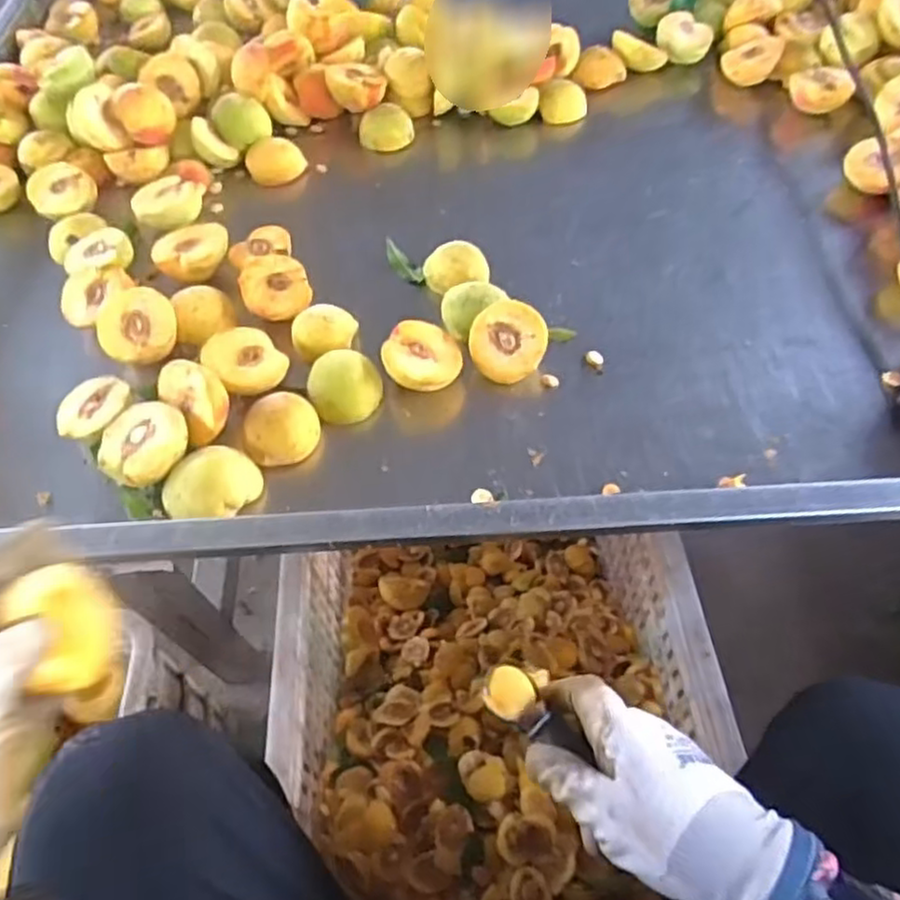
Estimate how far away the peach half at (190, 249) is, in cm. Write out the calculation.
Edges: (150, 251), (227, 251)
Real span ≈ 7.1 cm
Apparent span = 227 - 150 = 77 px
Focal length ≈ 700 px
Distance = focal length × real span / apparent span = 700 × 7.1 / 77 = 64.5 cm
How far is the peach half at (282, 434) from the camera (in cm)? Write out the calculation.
Edges: (242, 430), (322, 430)
Real span ≈ 6.1 cm
Apparent span = 322 - 242 = 80 px
Distance = focal length × real span / apparent span = 700 × 6.1 / 80 = 53.4 cm
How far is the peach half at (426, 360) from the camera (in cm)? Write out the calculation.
Edges: (379, 356), (463, 356)
Real span ≈ 6.7 cm
Apparent span = 463 - 379 = 84 px
Distance = focal length × real span / apparent span = 700 × 6.7 / 84 = 55.8 cm
